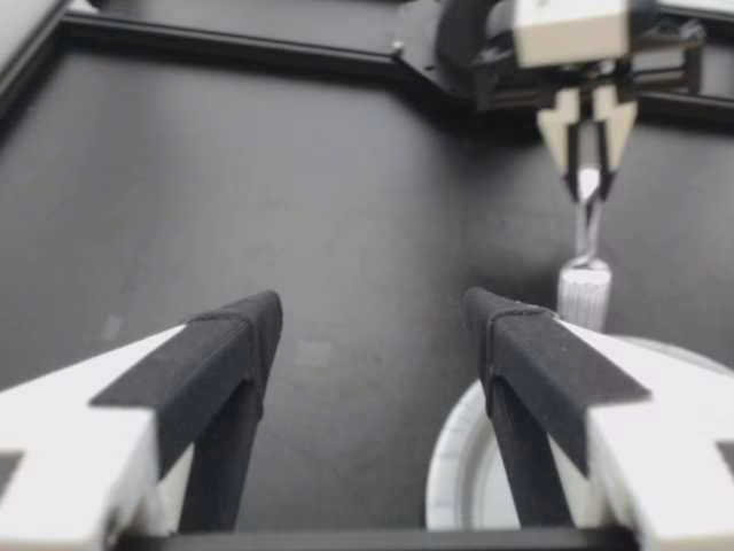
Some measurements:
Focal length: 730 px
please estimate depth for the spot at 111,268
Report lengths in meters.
From where the picture was taken, the spot at 111,268 is about 0.463 m away.
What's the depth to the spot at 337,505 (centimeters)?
The spot at 337,505 lies at roughly 38.2 cm from the camera.
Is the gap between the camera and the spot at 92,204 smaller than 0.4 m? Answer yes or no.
no
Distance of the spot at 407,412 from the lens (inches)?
Along the camera's viewing axis, the spot at 407,412 is 16.3 in out.
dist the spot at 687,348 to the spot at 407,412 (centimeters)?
The distance from the spot at 687,348 to the spot at 407,412 is 18.0 cm.
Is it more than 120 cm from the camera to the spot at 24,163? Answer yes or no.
no
